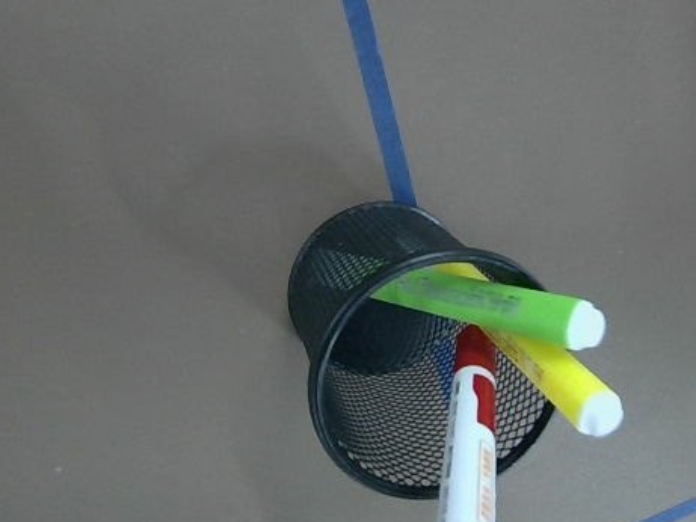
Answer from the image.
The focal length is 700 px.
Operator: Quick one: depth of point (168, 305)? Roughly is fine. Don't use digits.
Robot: Thirty centimetres
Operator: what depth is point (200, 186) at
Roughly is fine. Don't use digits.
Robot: Twenty-nine centimetres
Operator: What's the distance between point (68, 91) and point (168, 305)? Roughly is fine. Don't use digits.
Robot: Nine centimetres
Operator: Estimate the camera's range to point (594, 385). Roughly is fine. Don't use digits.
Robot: Seventeen centimetres
